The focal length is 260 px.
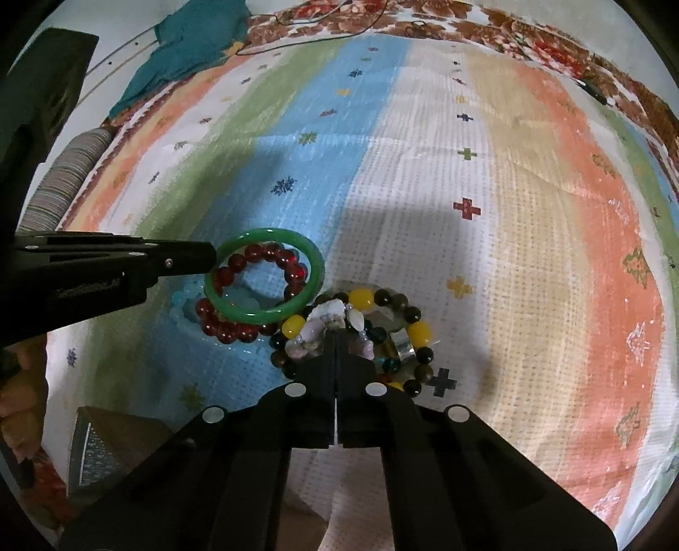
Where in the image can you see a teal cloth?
[186, 55]

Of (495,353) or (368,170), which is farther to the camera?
(368,170)

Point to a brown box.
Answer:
[106, 449]

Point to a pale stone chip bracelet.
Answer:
[329, 313]

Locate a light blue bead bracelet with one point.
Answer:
[183, 301]

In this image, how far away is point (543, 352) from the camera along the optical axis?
0.12 meters

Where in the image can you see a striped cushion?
(63, 178)

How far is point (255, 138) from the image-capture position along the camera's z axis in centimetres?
24.0

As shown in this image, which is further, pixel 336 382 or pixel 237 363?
pixel 237 363

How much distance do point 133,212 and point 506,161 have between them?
1.274 feet

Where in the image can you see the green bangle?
[309,263]

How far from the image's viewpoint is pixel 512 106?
0.711 ft

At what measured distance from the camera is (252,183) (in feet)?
0.69

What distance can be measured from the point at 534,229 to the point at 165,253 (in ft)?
0.76

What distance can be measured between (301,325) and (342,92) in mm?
277

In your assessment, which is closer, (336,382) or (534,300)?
(336,382)

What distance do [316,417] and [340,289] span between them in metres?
0.10

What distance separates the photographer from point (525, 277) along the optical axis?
0.14m

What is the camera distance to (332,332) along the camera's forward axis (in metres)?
0.12

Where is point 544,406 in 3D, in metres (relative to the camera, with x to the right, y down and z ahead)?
(0.122, 0.077, 0.104)

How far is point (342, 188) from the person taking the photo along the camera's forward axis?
0.19 meters

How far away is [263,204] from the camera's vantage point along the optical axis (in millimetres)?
197

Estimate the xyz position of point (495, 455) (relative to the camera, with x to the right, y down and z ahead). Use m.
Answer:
(0.041, 0.047, 0.047)
